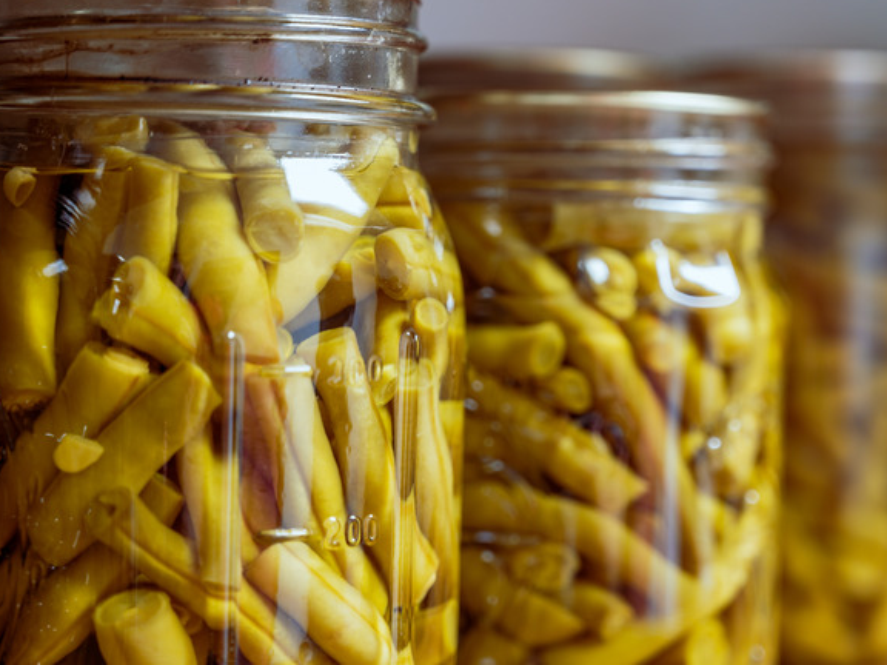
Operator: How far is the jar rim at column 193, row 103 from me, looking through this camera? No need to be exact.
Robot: The depth is 34 cm.
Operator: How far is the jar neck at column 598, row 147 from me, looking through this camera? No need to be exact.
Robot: The depth is 43 cm.
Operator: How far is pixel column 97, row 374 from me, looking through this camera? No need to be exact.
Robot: The depth is 34 cm.
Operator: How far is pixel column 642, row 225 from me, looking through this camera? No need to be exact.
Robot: The depth is 43 cm.
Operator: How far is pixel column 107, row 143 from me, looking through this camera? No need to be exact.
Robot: The depth is 35 cm.
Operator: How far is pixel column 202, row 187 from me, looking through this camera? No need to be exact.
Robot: The depth is 34 cm.
